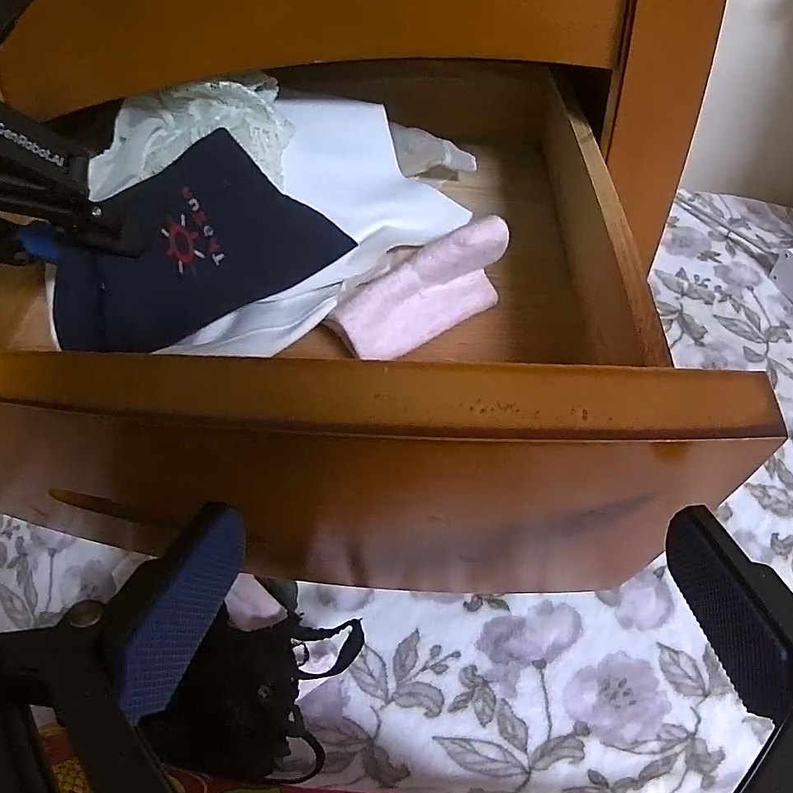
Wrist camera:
(1) Looking at the pink garment located at (439, 287), how wide is it?
Solution: 1.4 in
(2) the depth at the floral bedspread located at (591, 715)?
Solution: 10.3 in
(3) how long the pink garment located at (439, 287) is?
Solution: 3.2 in
(4) Report the depth value at the pink garment located at (439, 287).
Solution: 8.9 in
(5) Depth to the navy cloth located at (228, 242), please.
Solution: 8.4 in
